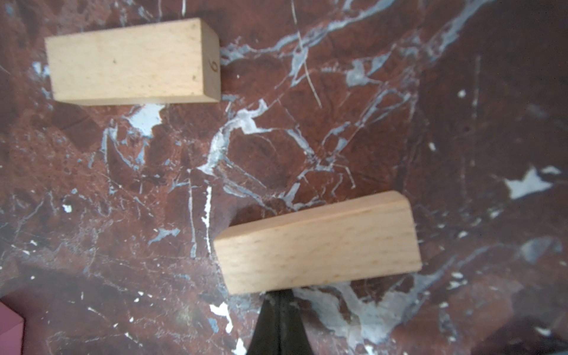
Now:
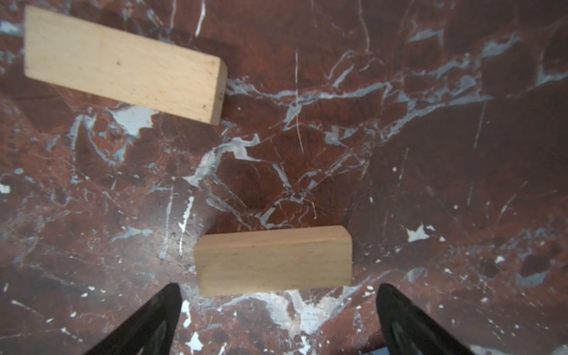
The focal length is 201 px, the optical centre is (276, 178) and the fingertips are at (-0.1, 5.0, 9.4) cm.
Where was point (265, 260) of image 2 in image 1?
[293, 246]
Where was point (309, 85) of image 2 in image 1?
[312, 20]
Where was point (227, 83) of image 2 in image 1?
[221, 52]
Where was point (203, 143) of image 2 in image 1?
[209, 126]
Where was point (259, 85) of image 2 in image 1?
[254, 42]
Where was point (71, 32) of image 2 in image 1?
[77, 47]
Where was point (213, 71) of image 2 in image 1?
[195, 35]
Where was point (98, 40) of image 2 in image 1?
[96, 46]
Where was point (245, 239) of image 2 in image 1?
[269, 223]
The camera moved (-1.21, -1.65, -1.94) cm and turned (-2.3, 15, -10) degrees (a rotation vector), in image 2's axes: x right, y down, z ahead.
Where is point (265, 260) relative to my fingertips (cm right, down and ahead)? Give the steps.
Same point in image 1: (293, 246)
Lens distortion: small
With the camera's turn undone = (293, 246) rotated by (2.3, -15, 10) degrees = (229, 236)
Shift in x = 229 - 265 = -36 px
Pixels from centre = 229 - 276 = -47 px
Depth = (focal length · move right - pixels from centre · move ahead) / shift = (201 · (-1.21) - (-47) · (-1.94)) / (-36) = (-243.21 - 91.18) / (-36) = -334.39 / (-36) = 9.3 cm
Right of the camera ≈ -0.5 cm
Down from the camera ≈ 3.5 cm
Offset = (right, down, depth) - fingertips = (-0.5, 3.5, 9.3) - (-0.1, 5.0, 9.4) = (-0.4, -1.5, -0.1) cm
Between the fingers? maybe
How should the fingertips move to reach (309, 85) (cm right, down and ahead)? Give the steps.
Same point in image 1: (312, 20)
Lens distortion: small
With the camera's turn undone = (312, 20) rotated by (2.3, -15, 10) degrees = (287, 16)
Shift in y = 16 - 85 = -69 px
Pixels from centre = 16 - 178 = -162 px
Depth = (focal length · move down - pixels from centre · move ahead) / shift = (201 · (-1.65) - (-162) · (-1.94)) / (-69) = (-331.65 - 314.28) / (-69) = -645.93 / (-69) = 9.4 cm
Right of the camera ≈ 1.5 cm
Down from the camera ≈ -4.1 cm
Offset = (right, down, depth) - fingertips = (1.5, -4.1, 9.4) - (-0.1, 5.0, 9.4) = (1.6, -9.1, 0.0) cm
Between the fingers? no
